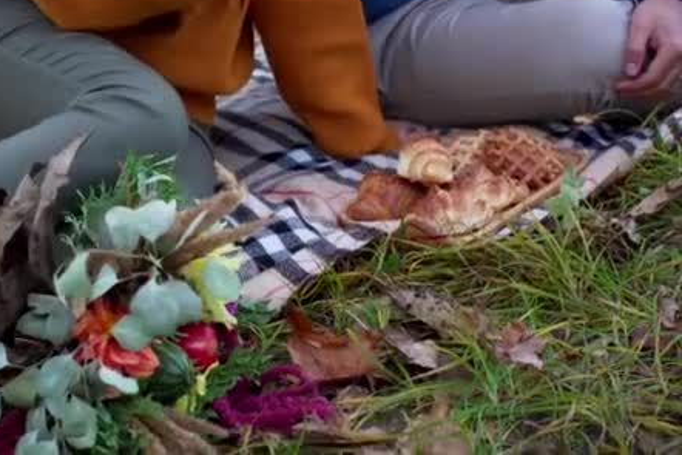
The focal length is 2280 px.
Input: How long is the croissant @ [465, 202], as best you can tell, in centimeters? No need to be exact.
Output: Roughly 18 cm.
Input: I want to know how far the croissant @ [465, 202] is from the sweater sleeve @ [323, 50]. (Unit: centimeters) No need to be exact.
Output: Roughly 41 cm.
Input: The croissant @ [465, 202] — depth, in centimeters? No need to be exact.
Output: Roughly 337 cm.
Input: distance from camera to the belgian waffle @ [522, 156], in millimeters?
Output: Roughly 3454 mm.
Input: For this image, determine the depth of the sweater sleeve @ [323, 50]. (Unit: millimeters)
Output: Roughly 3629 mm.
